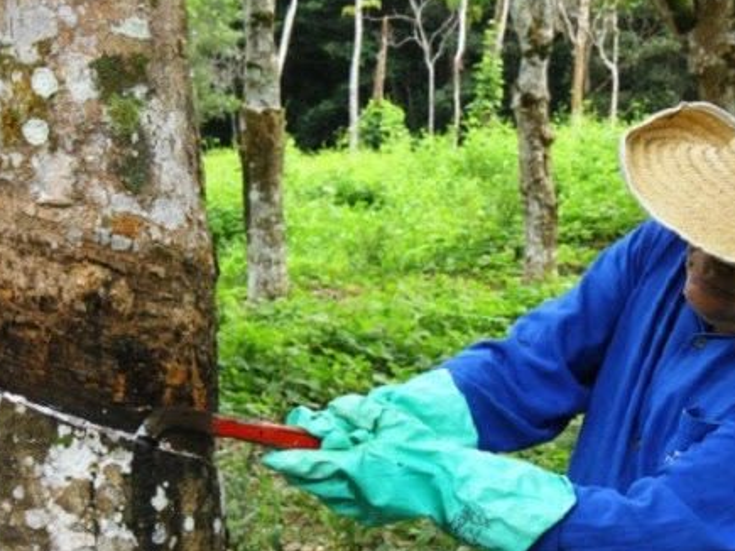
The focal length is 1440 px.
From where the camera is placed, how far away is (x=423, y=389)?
2450 mm

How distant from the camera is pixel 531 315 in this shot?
2.61 meters

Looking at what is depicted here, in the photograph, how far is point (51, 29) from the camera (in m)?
1.93

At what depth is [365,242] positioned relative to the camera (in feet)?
47.3

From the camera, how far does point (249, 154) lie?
35.0 feet

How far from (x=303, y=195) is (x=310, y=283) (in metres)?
6.67

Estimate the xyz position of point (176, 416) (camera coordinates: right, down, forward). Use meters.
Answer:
(-0.27, 0.20, 2.02)

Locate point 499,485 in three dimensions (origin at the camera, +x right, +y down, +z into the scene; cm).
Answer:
(19, 30, 206)

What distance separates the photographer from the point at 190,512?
2059mm

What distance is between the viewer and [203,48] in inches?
1207

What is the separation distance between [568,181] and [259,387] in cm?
1110

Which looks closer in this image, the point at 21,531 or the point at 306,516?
the point at 21,531

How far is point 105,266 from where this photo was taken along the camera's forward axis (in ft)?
6.45

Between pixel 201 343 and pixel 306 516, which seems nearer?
pixel 201 343

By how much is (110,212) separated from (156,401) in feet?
0.91

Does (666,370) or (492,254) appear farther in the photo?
(492,254)

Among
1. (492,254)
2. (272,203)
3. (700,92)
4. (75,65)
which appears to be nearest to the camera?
(75,65)

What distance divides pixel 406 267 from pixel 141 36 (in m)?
11.8

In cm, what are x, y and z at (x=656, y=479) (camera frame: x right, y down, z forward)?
(42, 29, 211)

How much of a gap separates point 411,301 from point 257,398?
343cm

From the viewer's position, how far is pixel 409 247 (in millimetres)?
14493

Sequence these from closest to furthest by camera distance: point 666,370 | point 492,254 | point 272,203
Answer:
point 666,370 → point 272,203 → point 492,254

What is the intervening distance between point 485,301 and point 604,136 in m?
10.8
